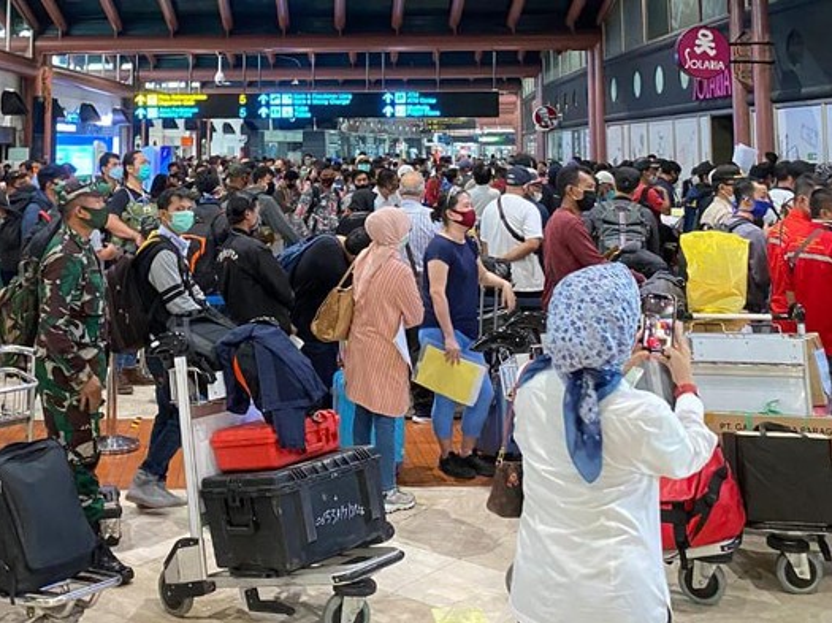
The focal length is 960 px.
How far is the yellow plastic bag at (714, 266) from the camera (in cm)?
407.0
